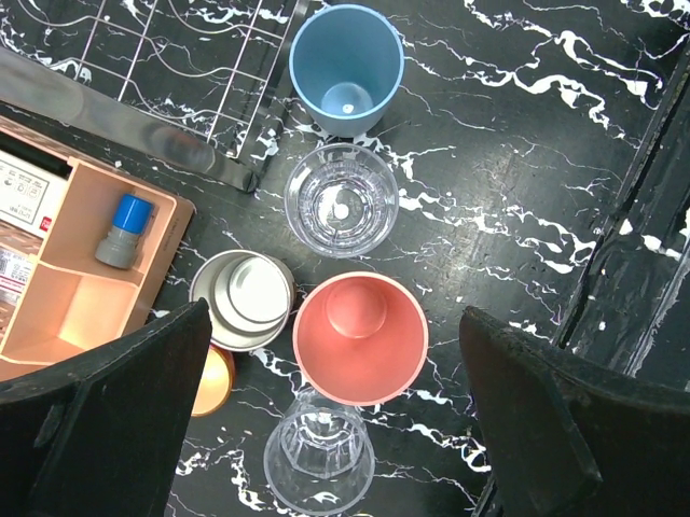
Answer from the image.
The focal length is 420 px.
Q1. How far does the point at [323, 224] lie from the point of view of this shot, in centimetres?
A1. ~39.5 cm

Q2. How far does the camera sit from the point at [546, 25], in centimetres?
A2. ~38.2 cm

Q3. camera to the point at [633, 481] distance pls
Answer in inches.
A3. ~2.4 in

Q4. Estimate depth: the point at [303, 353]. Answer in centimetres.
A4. ~28.0 cm

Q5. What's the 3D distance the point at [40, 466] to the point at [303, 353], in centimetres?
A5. ~21.7 cm

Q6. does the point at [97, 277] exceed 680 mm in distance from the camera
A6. Nope

